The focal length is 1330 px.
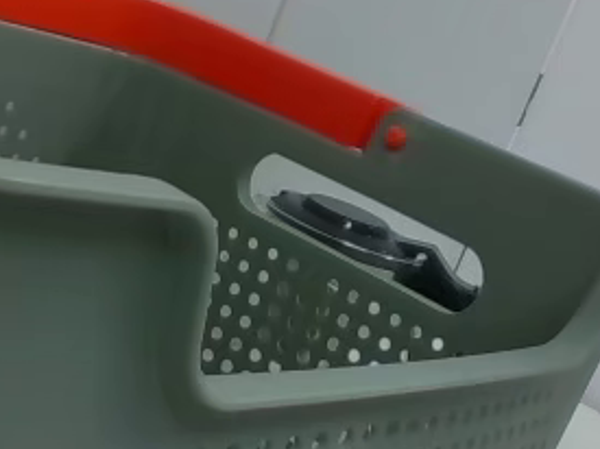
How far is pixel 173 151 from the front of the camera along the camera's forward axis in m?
0.544

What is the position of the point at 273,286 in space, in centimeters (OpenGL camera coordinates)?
(-1.0, -2.5, -52.8)

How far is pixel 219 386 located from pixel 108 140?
0.325 meters

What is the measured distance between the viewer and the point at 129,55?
0.539 meters

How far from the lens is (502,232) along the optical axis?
1.552 ft

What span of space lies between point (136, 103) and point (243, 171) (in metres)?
0.053

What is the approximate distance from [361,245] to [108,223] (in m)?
0.459

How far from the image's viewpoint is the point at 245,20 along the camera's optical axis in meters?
0.668

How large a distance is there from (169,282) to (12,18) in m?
0.309

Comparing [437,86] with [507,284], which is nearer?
[507,284]

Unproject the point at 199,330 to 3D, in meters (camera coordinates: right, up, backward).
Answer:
(-0.016, -0.017, -0.214)

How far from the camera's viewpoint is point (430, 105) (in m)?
0.876

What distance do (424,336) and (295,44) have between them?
0.265 meters

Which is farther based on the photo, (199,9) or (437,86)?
(437,86)

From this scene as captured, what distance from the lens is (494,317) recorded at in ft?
1.558

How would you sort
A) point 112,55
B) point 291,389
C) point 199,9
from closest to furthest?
1. point 291,389
2. point 112,55
3. point 199,9

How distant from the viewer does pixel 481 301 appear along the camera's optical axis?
0.479m

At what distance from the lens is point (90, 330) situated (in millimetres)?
203

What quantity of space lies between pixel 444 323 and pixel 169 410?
0.272 meters

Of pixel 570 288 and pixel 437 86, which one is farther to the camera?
pixel 437 86

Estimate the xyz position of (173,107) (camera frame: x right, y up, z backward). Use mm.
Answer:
(-52, 48, -543)

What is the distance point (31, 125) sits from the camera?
516 mm

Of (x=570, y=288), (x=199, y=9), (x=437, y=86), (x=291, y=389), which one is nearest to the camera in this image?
(x=291, y=389)
